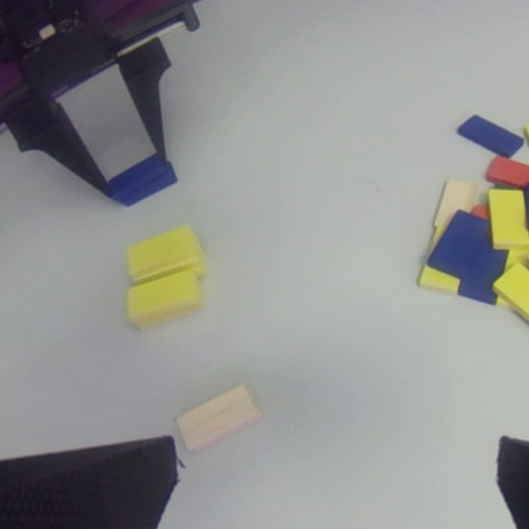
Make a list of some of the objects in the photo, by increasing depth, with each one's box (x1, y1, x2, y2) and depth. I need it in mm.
- yellow block: [127, 270, 202, 329], 286 mm
- yellow block: [127, 226, 205, 283], 298 mm

